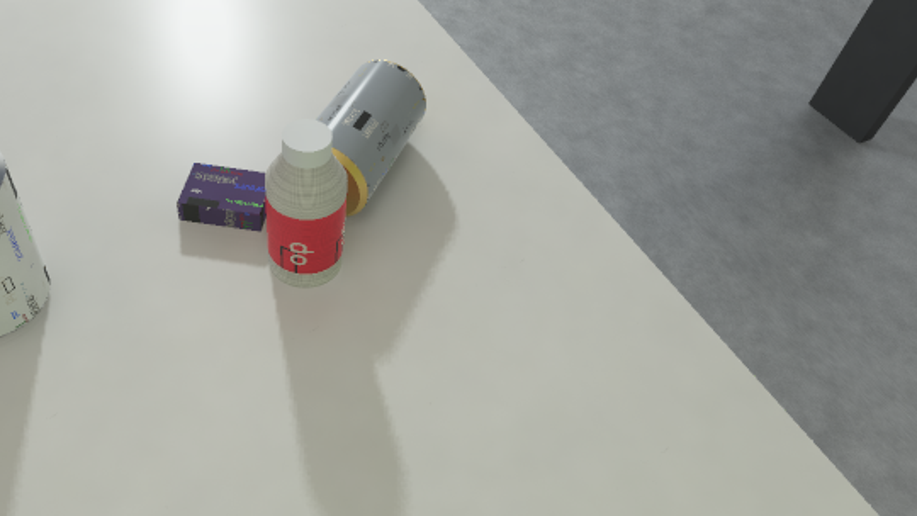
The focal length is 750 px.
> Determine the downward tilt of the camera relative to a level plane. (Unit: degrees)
48
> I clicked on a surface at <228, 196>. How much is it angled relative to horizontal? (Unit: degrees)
0
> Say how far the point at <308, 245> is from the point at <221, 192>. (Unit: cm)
10
